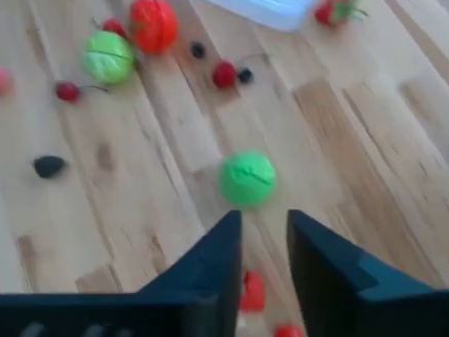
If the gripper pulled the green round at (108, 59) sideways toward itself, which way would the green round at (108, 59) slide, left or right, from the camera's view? right
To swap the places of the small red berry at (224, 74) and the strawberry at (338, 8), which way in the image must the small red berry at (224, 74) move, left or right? right
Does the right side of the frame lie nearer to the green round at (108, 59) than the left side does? no
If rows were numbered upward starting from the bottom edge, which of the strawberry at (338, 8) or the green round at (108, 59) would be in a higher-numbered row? the strawberry
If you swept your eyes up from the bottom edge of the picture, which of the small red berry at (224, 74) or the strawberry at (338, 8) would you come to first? the small red berry
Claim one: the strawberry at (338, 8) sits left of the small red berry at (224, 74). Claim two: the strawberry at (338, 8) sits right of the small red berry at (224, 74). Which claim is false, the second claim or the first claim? the first claim
